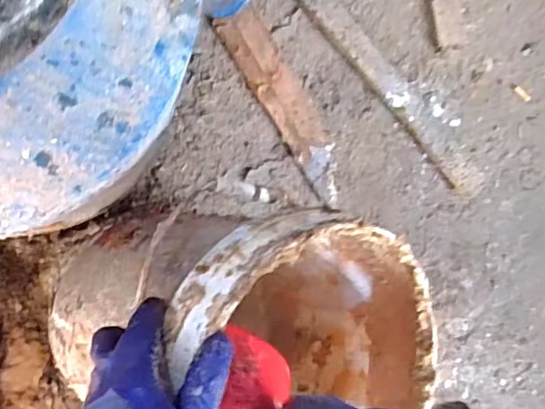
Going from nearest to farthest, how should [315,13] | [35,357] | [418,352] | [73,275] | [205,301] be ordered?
[205,301] < [418,352] < [73,275] < [35,357] < [315,13]

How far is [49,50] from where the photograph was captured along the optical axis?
11.63 inches

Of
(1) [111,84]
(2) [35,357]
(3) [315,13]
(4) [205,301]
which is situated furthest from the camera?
(3) [315,13]

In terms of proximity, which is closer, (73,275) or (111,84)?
(111,84)

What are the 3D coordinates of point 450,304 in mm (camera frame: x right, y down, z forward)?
(286, 162, 895)

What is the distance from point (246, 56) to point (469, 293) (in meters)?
0.52

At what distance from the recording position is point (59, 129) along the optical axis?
32.4 centimetres

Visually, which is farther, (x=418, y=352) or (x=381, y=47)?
(x=381, y=47)

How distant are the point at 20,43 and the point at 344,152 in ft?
2.11

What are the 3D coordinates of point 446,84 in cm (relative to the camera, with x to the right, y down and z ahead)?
(28.1, -19.3, 90.6)

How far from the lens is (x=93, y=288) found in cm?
56.2

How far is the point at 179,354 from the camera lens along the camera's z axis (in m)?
0.39

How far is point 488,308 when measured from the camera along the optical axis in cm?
90.7

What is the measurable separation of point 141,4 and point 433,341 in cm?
41.4

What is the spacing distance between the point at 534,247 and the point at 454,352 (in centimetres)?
22.1

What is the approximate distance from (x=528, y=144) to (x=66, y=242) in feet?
2.48

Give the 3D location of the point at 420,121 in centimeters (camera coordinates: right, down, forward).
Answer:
(23.1, -12.9, 87.3)

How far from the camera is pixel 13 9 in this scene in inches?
9.35

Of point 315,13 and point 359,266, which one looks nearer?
point 359,266

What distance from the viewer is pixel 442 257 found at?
2.953 ft

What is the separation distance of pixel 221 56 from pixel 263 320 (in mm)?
396

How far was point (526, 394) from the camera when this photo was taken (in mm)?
920

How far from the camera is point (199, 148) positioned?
0.82 metres
